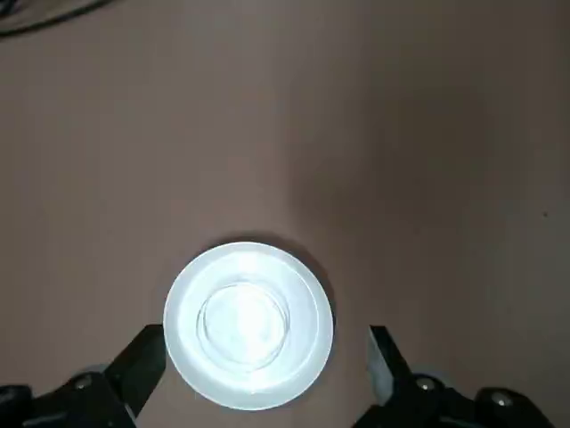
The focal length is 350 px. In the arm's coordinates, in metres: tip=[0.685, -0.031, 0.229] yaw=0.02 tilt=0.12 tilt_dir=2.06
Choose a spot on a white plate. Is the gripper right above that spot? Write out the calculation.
White plate: at (248, 316)
Going straight down, the gripper lands at: (293, 261)
Offset right in the picture ≈ -0.052 m
Offset up in the picture ≈ -0.064 m
Picture right, in the arm's axes = (cos(yaw), sin(yaw)) = (cos(0.02), sin(0.02)) = (1.000, 0.020)
Picture up, in the arm's axes = (-sin(yaw), cos(yaw)) = (-0.020, 1.000)
Move = offset right · picture right + offset up · picture up = -0.052 · (1.000, 0.020) + (-0.064) · (-0.020, 1.000) = (-0.051, -0.065) m
New position = tip + move = (0.685, -0.031) + (-0.051, -0.065) = (0.634, -0.096) m
Distance to move = √((-0.051)² + (-0.065)²) = 0.083 m
Lined up (within 0.02 m)? 0.083 ≥ 0.02, so no
